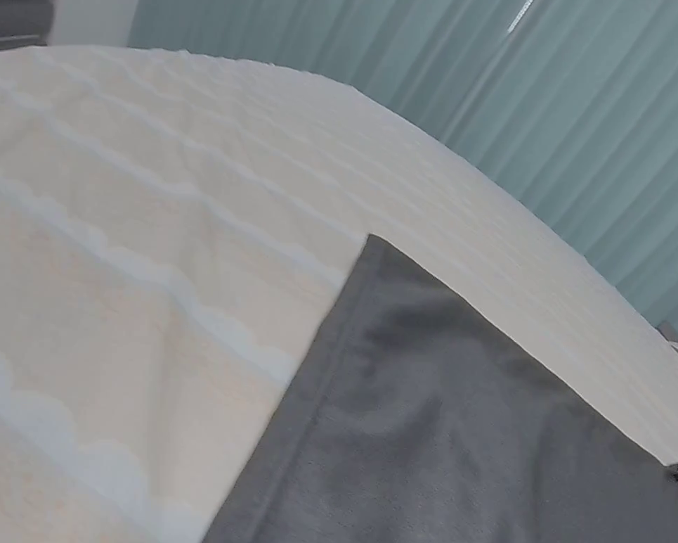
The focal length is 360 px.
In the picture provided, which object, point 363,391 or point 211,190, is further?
point 211,190

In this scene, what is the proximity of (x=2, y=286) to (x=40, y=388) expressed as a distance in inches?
2.02

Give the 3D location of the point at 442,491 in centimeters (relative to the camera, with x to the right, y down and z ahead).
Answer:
(4.0, 7.9, 11.5)

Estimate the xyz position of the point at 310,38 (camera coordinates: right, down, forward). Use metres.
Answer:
(-0.109, -1.012, 1.512)

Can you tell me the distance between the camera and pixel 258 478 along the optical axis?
100 mm

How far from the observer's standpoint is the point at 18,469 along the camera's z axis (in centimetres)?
6.8

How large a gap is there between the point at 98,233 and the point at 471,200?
1.947 feet

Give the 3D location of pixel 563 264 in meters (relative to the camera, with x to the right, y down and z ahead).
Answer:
(0.468, -0.035, 0.715)

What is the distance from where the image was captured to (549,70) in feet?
4.147

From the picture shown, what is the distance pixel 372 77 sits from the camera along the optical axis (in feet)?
4.918

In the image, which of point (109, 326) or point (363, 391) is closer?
point (109, 326)

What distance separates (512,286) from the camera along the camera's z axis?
38.8cm

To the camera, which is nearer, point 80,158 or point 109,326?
point 109,326

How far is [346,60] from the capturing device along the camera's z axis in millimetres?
1503

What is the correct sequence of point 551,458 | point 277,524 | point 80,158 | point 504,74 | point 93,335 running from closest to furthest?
point 277,524
point 93,335
point 551,458
point 80,158
point 504,74

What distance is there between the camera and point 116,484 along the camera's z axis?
0.258 feet

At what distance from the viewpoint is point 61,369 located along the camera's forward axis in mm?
97

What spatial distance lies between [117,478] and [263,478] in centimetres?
4.5

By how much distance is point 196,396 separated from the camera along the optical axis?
0.114 metres

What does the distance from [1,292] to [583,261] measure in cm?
127.2

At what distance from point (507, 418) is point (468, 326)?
74mm

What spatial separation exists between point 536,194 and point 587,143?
0.959 ft

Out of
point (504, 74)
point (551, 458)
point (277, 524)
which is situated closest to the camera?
point (277, 524)
